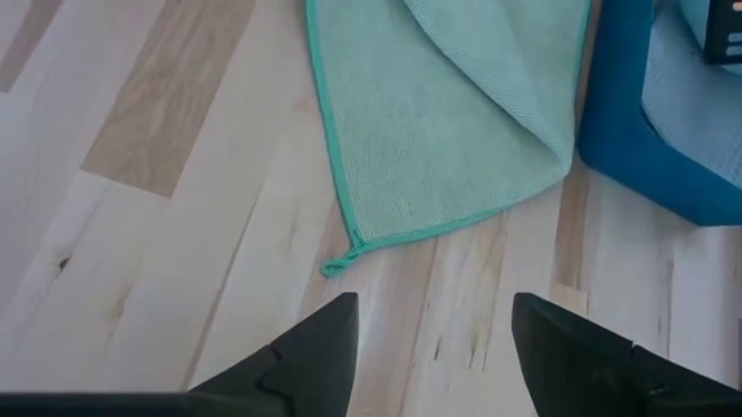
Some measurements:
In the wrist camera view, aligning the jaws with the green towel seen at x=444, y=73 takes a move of 2.4 cm right and 5.9 cm up.
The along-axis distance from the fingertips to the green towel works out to 24.3 cm.
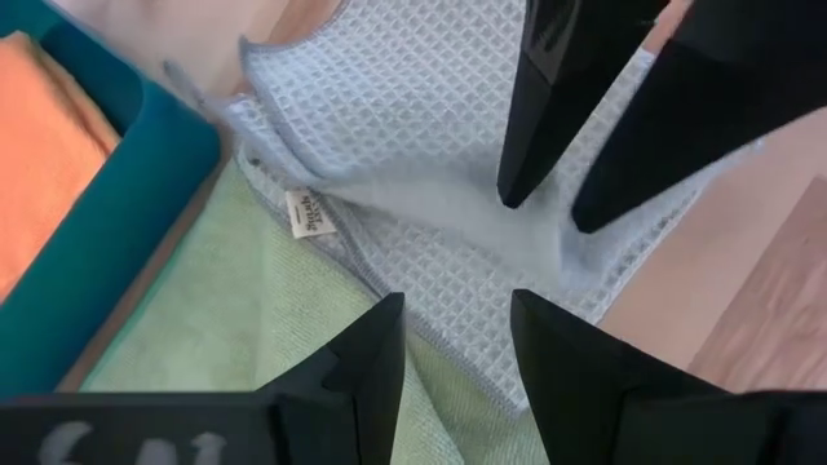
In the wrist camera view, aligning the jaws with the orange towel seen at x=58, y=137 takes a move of 21.8 cm left and 2.8 cm up.
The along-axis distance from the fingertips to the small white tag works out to 10.6 cm.
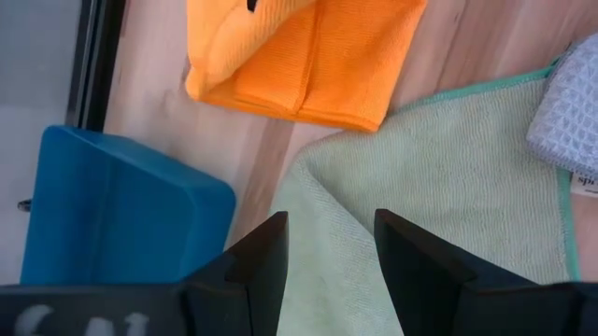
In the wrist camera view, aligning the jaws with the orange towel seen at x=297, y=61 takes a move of 1.4 cm left and 5.6 cm up.
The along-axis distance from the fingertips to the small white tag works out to 7.9 cm.
